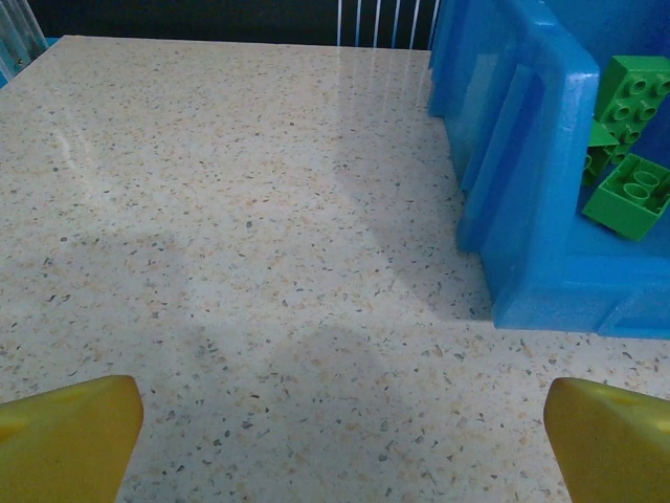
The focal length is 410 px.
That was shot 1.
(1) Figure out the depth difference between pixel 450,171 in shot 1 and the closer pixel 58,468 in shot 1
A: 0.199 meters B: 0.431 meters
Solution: A
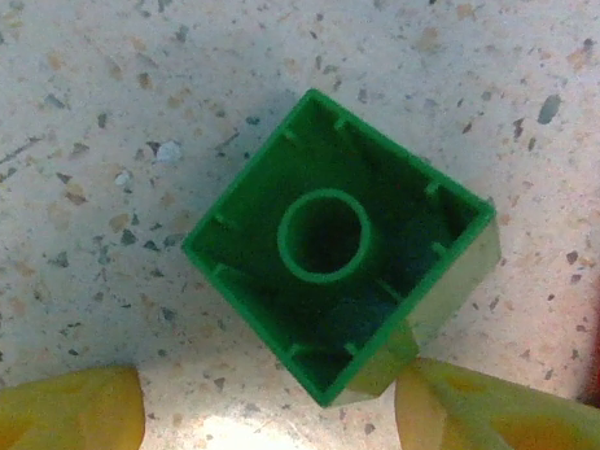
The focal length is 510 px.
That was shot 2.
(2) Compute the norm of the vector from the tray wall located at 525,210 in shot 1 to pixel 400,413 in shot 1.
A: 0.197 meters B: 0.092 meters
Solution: B
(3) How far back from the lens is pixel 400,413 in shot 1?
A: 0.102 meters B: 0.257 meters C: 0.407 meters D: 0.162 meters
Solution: D
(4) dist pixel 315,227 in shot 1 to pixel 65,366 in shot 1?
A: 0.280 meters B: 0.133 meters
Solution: B
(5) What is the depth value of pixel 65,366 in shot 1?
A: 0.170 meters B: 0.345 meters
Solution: A
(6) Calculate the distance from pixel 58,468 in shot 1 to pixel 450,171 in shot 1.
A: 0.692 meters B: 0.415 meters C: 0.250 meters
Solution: C
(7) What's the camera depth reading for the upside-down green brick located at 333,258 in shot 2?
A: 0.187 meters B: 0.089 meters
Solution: B
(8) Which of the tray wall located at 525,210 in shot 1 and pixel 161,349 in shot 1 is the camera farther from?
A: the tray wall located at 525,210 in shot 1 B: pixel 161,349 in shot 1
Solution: B
